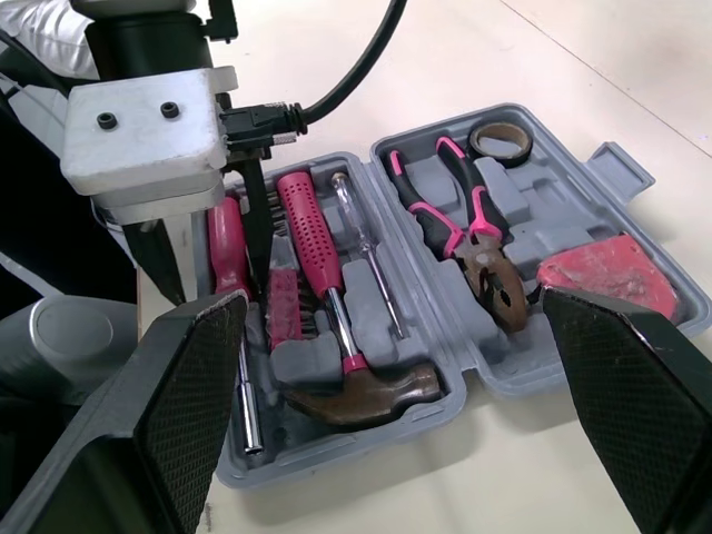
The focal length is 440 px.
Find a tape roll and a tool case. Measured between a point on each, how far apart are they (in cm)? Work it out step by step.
Tape roll: at (507, 132), depth ≈ 31.2 cm
Tool case: at (560, 203), depth ≈ 26.9 cm
Difference in the image plane ≈ 6.0 cm
Depth difference = 31.2 − 26.9 = 4.3 cm
Distance = √(difference in the image plane² + depth difference²) = √(6.0² + 4.3²) = 7.4 cm
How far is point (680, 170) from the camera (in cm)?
29.2
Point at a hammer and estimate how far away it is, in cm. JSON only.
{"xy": [369, 401], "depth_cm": 20.1}
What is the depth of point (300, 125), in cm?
18.2
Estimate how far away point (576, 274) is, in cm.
22.7
